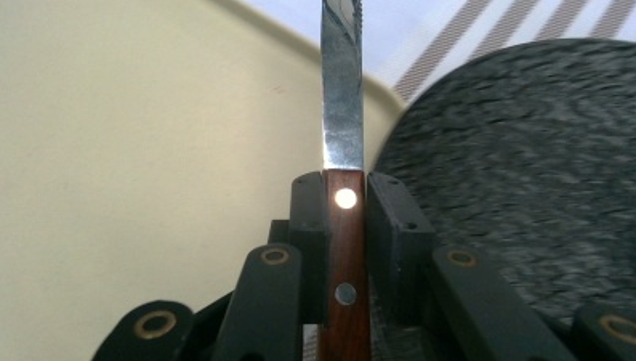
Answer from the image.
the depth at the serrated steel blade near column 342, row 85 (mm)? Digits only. 96
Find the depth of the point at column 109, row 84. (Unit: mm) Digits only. 208
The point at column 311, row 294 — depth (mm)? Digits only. 75
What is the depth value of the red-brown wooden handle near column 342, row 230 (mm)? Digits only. 89
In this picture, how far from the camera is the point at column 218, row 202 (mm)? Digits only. 178
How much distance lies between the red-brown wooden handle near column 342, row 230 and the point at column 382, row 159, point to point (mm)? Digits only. 75
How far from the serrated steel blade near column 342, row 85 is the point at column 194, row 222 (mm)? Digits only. 115
